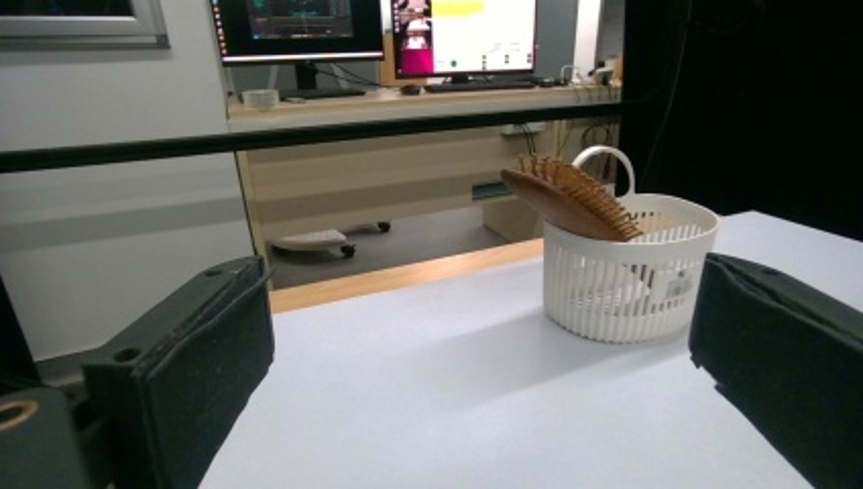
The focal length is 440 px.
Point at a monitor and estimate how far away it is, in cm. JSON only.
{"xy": [463, 39], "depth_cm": 177.7}
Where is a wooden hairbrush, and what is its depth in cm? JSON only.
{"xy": [552, 184], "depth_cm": 33.1}
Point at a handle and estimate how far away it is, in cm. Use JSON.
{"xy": [595, 149], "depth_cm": 42.2}
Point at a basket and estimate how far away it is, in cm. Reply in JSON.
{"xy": [619, 286], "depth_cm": 36.5}
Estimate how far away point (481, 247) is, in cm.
209.6
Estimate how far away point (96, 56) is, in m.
1.11
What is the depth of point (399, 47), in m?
1.73
